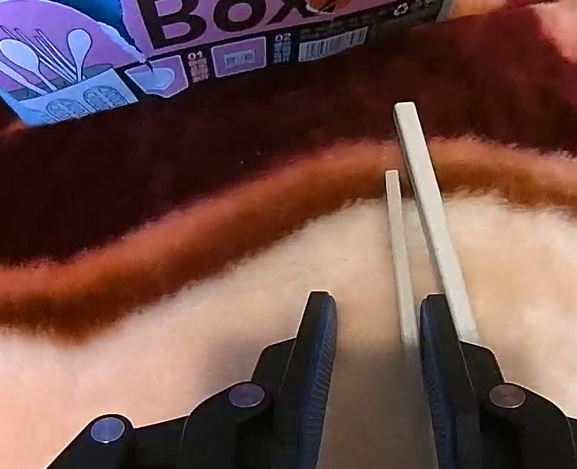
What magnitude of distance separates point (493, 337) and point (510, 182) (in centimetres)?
5.0

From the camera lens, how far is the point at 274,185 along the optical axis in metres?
0.139

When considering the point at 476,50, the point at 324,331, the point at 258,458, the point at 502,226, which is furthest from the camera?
the point at 476,50

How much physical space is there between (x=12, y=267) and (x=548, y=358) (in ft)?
0.560

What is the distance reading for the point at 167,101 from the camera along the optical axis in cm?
15.5

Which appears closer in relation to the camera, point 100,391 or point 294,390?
point 294,390

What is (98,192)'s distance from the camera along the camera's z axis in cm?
14.5

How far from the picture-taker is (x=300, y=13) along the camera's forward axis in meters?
0.132

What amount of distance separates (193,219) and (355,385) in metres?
0.066

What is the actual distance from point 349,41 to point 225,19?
50mm

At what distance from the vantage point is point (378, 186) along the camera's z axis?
0.136 meters

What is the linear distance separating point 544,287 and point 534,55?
0.091 metres

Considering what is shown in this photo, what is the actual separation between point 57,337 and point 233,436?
82 millimetres

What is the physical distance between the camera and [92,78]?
0.139 meters

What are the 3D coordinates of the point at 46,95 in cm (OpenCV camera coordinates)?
(-8.8, -4.5, 14.3)

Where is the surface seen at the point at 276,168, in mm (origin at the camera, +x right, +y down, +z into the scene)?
(-4, -20, 141)

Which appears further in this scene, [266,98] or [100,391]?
[266,98]

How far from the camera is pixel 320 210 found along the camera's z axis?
0.135m

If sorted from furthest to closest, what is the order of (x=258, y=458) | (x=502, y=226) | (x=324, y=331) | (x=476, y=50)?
(x=476, y=50) → (x=502, y=226) → (x=324, y=331) → (x=258, y=458)

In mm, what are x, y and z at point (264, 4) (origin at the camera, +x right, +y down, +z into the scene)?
(-9, -66, 123)

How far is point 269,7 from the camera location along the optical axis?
0.413 ft

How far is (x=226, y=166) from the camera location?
0.470ft

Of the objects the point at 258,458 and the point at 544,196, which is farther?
the point at 544,196
